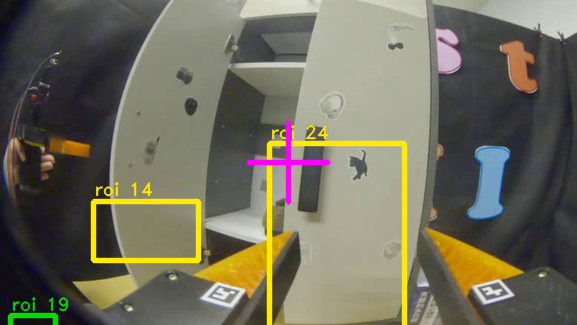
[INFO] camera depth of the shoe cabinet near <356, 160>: 38.9 cm
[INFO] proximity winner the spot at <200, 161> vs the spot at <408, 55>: the spot at <408, 55>
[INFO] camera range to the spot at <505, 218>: 58.8 cm
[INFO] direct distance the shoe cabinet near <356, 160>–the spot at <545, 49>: 111.3 cm
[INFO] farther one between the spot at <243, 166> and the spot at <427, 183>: the spot at <243, 166>
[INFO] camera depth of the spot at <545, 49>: 43.5 cm
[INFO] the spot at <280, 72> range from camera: 56.6 cm
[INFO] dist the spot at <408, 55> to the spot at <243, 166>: 59.2 cm
